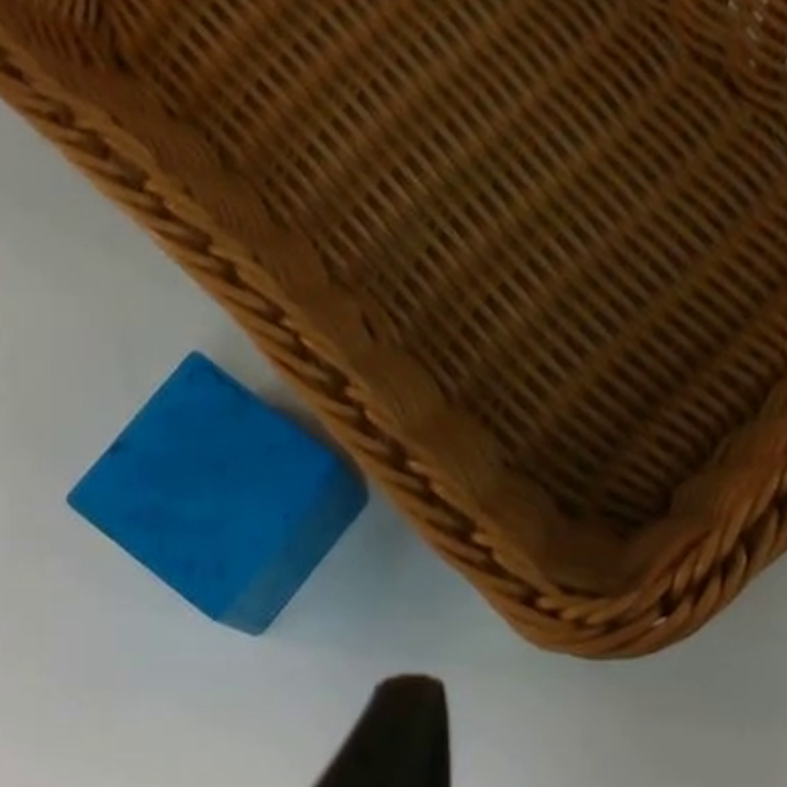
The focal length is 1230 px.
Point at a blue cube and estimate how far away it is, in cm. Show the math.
Pixel: (218, 491)
Endpoints: (132, 420), (315, 567)
Span in the image = sqrt((315 - 132)^2 + (567 - 420)^2) = 235 px
True span ≈ 6.3 cm
Distance = focal length * true span / span in the image = 1230 * 6.3 / 235 = 33.0 cm
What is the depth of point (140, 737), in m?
0.337
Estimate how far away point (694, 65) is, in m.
0.368
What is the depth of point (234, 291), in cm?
30.2
